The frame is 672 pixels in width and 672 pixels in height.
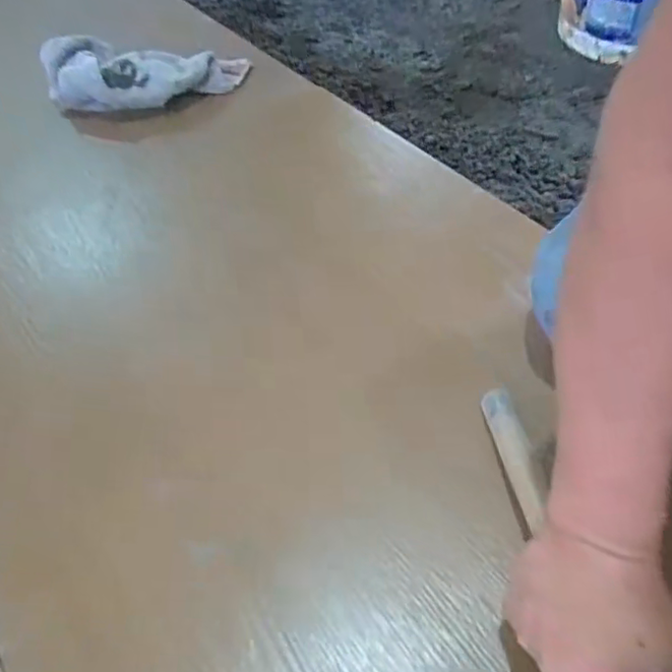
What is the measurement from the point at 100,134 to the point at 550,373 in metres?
0.645

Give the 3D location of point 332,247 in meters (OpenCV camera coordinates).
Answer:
(-0.003, -0.095, 0.648)

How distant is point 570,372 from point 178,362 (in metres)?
0.365

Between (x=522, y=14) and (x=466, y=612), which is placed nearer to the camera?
(x=466, y=612)

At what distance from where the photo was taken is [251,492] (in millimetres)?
470

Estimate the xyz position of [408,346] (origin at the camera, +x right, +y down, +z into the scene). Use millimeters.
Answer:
(67, 9, 555)

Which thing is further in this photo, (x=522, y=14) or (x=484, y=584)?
(x=522, y=14)

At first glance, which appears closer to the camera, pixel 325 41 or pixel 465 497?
pixel 465 497

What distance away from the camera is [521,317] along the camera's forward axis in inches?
22.10

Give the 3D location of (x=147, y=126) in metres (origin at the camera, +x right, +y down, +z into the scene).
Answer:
(-0.245, -0.272, 0.783)

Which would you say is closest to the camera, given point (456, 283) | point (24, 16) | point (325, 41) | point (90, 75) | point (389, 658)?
point (389, 658)

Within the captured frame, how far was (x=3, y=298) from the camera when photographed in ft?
2.084

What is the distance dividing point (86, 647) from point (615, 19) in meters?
1.053

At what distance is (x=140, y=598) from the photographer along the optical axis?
42.3cm

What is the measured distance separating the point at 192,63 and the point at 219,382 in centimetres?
49.5

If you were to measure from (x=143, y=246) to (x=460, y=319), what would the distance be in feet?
1.141

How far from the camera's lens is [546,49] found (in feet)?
3.353

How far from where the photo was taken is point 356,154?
0.725 m

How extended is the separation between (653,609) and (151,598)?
31.9 cm

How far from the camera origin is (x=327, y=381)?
533 mm

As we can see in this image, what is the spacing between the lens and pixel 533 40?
104.7 centimetres

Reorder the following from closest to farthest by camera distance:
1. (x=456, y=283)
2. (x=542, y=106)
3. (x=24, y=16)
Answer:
(x=456, y=283) → (x=542, y=106) → (x=24, y=16)

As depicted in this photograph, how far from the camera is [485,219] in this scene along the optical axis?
650 mm
